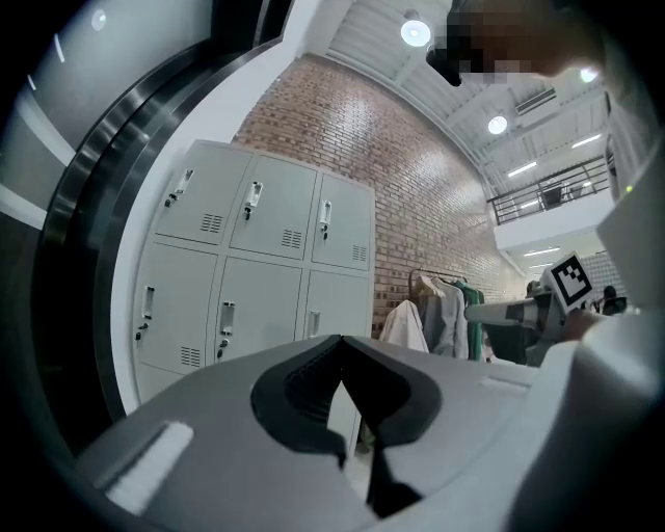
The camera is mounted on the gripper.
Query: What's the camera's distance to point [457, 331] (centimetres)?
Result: 90.6
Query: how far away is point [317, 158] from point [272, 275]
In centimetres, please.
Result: 112.1
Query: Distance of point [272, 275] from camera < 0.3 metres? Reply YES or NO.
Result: NO
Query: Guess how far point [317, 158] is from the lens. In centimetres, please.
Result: 117.0
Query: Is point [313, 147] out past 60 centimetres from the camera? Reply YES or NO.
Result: YES
